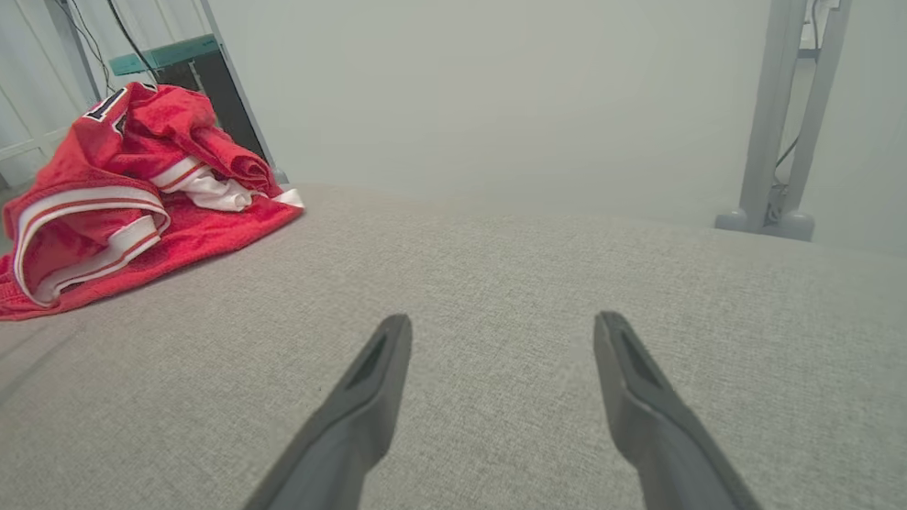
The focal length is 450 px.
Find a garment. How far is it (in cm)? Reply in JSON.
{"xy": [152, 197], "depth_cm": 36.9}
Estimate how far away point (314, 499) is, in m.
0.06
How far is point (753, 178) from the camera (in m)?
0.57
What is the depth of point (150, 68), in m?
1.21
